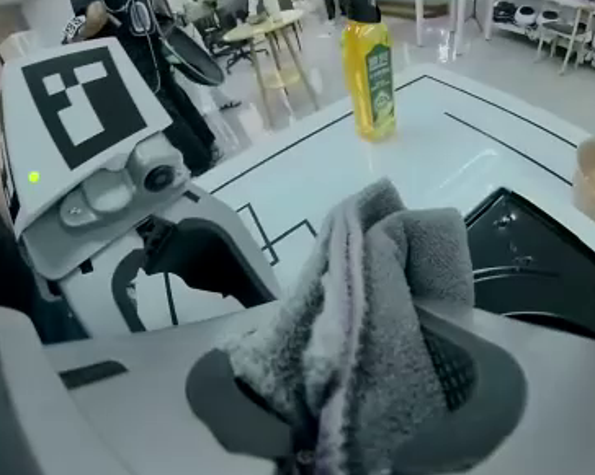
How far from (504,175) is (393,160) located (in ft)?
0.449

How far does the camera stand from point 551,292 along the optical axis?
90 mm

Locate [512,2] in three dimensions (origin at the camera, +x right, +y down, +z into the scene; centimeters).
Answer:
(262.9, -289.7, 140.8)

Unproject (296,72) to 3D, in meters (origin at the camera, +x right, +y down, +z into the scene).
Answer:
(-0.064, -1.345, 1.766)

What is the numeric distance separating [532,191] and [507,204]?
0.138m

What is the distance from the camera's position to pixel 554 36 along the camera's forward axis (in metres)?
1.047

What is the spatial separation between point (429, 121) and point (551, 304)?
293 mm

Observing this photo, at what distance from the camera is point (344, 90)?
194.7cm

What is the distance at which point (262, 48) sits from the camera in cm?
308.4

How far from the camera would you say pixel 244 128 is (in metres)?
2.139

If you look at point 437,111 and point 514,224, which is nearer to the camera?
point 514,224

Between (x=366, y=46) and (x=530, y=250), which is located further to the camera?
(x=366, y=46)

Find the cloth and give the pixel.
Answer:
[362, 324]

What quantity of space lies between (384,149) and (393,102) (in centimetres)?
6.4

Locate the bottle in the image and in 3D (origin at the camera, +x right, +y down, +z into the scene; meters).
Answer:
(370, 85), at (0.077, -0.169, 0.232)

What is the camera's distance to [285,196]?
0.307 m

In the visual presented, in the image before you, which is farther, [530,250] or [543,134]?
[543,134]

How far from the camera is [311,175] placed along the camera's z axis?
1.019 feet

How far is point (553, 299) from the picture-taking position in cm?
8.8
